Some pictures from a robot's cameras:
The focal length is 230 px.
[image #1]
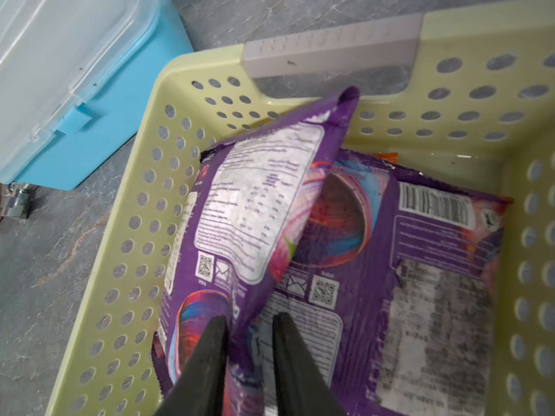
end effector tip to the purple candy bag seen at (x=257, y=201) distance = 5.1 centimetres
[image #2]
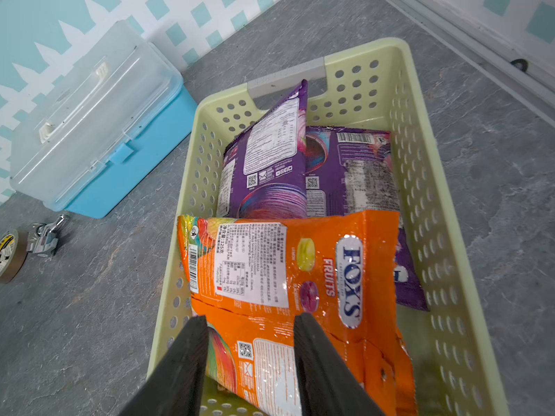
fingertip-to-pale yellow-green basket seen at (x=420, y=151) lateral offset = 12.2 centimetres right
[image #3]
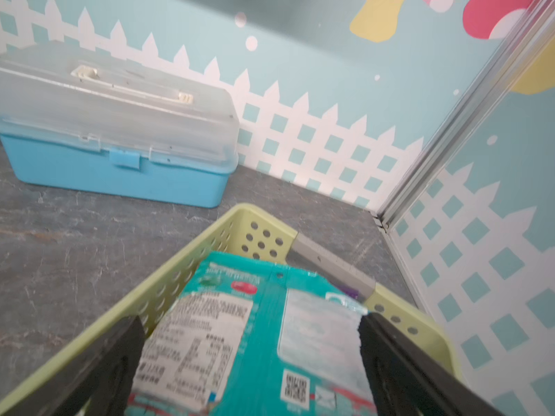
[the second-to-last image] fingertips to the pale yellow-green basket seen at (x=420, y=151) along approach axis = 10.5 centimetres
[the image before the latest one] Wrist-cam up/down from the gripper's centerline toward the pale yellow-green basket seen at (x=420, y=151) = Up
